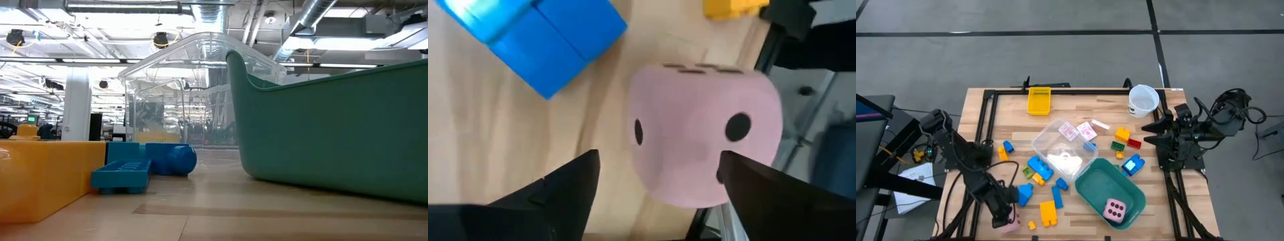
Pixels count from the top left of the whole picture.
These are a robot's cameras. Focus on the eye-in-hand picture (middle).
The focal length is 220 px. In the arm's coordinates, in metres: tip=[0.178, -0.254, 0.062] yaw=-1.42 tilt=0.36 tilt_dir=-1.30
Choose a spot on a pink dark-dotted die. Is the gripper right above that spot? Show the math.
Pink dark-dotted die: at (702, 134)
Spot straight below the gripper: (645, 142)
Error right in the picture ≈ 0.024 m
Error up in the picture ≈ 0.011 m
Picture right, in the arm's axes = (cos(yaw), sin(yaw)) = (cos(-1.42), sin(-1.42)) = (0.150, -0.989)
Picture up, in the arm's axes = (-sin(yaw), cos(yaw)) = (0.989, 0.150)
Move = error right · picture right + error up · picture up = 0.024 · (0.150, -0.989) + 0.011 · (0.989, 0.150) = (0.014, -0.022) m
Goal = tip + move = (0.178, -0.254) + (0.014, -0.022) = (0.192, -0.276) m
Length of the move = √(0.014² + (-0.022)²) = 0.026 m
Lined up (within 0.02 m)? 0.026 ≥ 0.02, so no
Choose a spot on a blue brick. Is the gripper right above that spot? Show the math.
Blue brick: at (541, 33)
Spot straight below the gripper: (645, 142)
Error right in the picture ≈ -0.052 m
Error up in the picture ≈ 0.062 m
Picture right, in the arm's axes = (cos(yaw), sin(yaw)) = (cos(-1.42), sin(-1.42)) = (0.150, -0.989)
Picture up, in the arm's axes = (-sin(yaw), cos(yaw)) = (0.989, 0.150)
Move = error right · picture right + error up · picture up = -0.052 · (0.150, -0.989) + 0.062 · (0.989, 0.150) = (0.054, 0.061) m
Goal = tip + move = (0.178, -0.254) + (0.054, 0.061) = (0.232, -0.193) m
Length of the move = √(0.054² + 0.061²) = 0.081 m
Lined up (within 0.02 m)? 0.081 ≥ 0.02, so no
